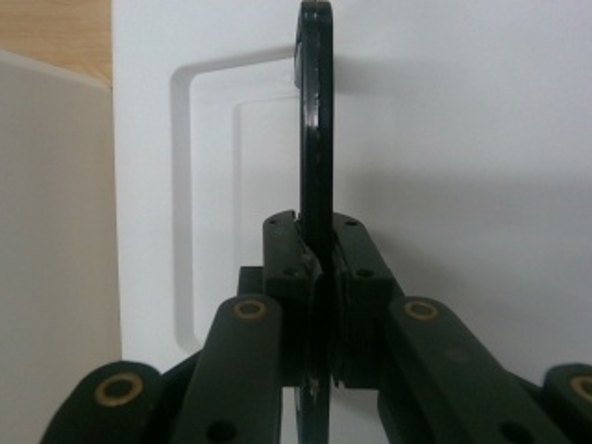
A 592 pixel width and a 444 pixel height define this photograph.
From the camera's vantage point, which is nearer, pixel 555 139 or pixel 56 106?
pixel 555 139

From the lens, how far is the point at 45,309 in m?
0.20

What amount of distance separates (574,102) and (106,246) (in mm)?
243

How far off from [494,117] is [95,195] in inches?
8.24

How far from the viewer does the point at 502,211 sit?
16.7 centimetres

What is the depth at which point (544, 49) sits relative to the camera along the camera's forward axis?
0.16m

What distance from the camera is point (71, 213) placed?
0.21m

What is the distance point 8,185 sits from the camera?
0.18 m

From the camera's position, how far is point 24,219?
7.48 inches

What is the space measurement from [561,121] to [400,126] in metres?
0.06

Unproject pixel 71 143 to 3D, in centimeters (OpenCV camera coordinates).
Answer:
(-12.2, -4.3, 21.2)

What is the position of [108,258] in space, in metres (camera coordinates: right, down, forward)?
(-0.115, 0.022, 0.241)

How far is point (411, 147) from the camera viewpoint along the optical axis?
179 millimetres

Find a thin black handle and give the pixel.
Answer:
[313,121]

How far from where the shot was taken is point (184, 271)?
0.23 metres

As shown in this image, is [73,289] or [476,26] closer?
[476,26]

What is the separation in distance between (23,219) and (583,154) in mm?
245
